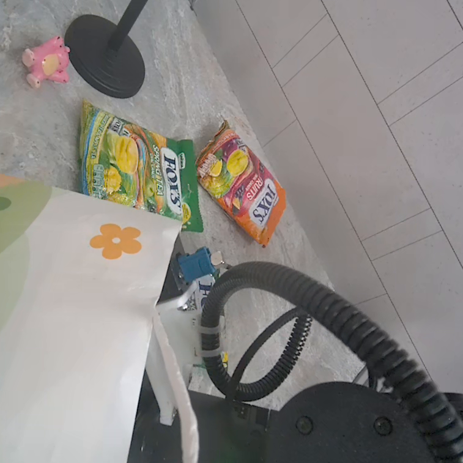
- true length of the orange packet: 0.16 metres
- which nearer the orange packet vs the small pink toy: The small pink toy
